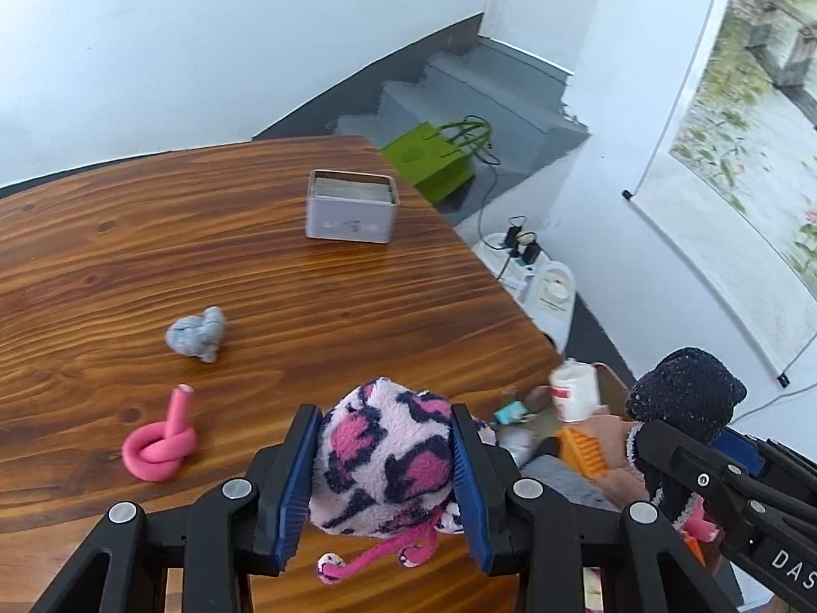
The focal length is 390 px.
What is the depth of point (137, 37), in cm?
111.5
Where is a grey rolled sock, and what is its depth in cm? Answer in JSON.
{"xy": [197, 335], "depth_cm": 31.4}
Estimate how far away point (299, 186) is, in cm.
56.9
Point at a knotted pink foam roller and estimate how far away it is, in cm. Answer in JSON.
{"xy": [162, 442], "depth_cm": 25.1}
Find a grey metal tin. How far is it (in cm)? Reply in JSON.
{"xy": [352, 206], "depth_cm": 45.4}
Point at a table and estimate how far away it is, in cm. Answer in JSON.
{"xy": [59, 260], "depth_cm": 38.1}
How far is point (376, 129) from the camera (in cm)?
175.6
